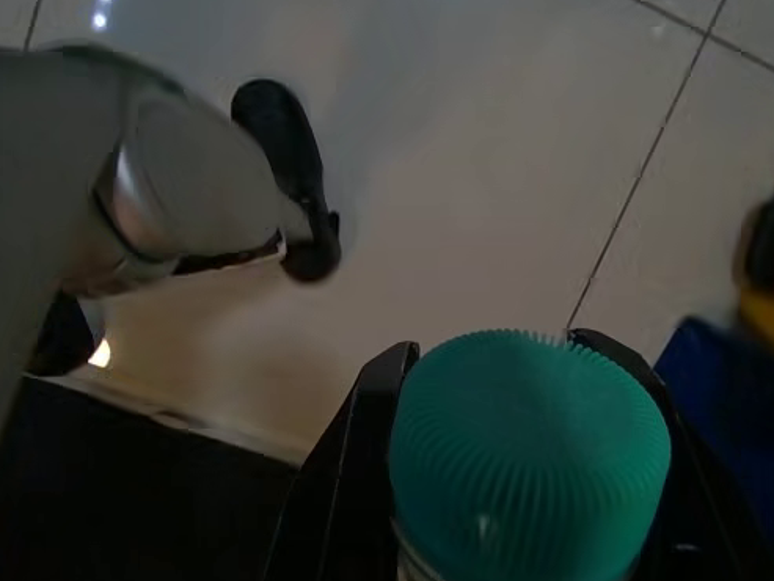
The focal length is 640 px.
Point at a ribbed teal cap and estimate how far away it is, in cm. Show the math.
Location: (531, 448)
Endpoints: (391, 437), (656, 504)
Size in the image = √((656 - 391)² + (504 - 437)²) = 273 px
Physical size ≈ 2.8 cm
Depth = focal length × physical size / size in the image = 640 × 2.8 / 273 = 6.6 cm
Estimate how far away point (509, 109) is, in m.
0.602
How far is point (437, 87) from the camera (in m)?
0.589
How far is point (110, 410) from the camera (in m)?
0.599
